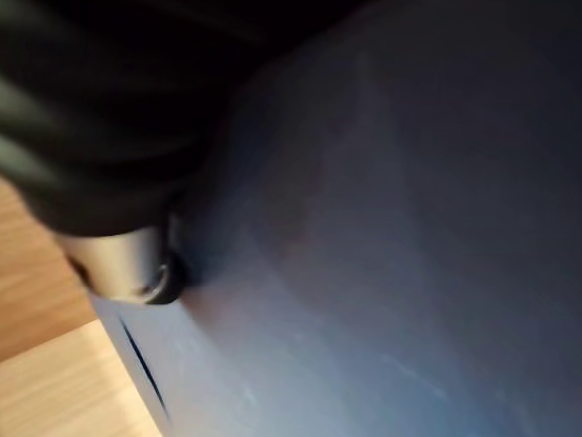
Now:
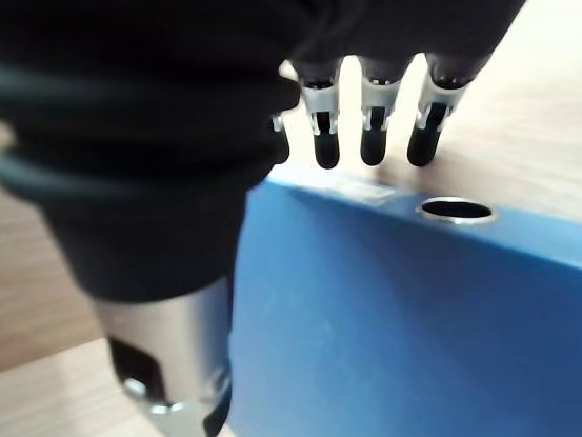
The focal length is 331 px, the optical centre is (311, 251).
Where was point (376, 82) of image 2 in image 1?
hidden
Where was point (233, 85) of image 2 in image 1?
on the gripper
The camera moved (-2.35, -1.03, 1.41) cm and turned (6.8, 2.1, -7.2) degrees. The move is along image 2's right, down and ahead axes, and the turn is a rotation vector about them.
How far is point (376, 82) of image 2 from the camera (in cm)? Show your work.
Same point in image 1: hidden, so can't triangulate
Depth by eye: about 13.2 cm
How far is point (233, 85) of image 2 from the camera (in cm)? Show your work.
Same point in image 1: it moves with the camera, so can't triangulate
Depth by eye: about 4.9 cm
